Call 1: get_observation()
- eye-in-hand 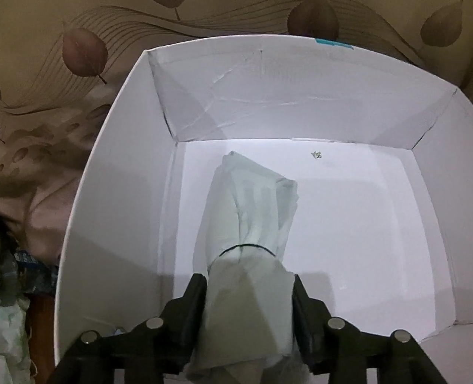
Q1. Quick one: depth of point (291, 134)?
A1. 22.5 cm

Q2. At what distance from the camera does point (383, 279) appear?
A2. 16.1 cm

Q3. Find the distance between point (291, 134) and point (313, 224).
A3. 9.5 cm

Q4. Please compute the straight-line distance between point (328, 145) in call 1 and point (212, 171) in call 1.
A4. 12.4 cm

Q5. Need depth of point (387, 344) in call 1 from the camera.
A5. 5.5 cm

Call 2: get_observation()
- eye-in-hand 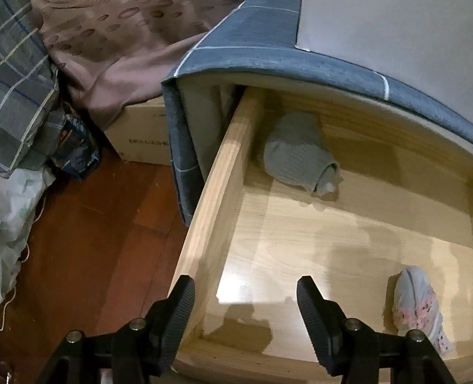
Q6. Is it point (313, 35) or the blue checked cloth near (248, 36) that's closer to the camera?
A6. point (313, 35)

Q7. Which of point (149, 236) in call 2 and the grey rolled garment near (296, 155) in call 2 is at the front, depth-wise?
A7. the grey rolled garment near (296, 155) in call 2

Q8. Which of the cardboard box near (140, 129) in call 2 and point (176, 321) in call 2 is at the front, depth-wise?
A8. point (176, 321) in call 2

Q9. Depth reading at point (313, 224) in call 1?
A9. 18.8 cm

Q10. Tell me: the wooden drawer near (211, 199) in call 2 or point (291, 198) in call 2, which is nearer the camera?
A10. the wooden drawer near (211, 199) in call 2

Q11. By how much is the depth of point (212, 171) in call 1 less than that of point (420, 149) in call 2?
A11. 4.0 cm

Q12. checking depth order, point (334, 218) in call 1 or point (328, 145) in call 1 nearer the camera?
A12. point (334, 218) in call 1

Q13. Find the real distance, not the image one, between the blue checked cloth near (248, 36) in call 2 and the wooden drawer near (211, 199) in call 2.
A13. 12.9 cm

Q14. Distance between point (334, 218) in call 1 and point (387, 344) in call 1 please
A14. 14.2 cm

